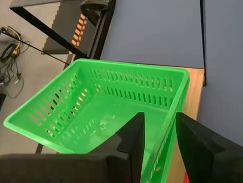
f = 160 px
Straight-line distance, gripper fingertips to the green basket at x=100, y=109? I need it in cm.
12.8 centimeters
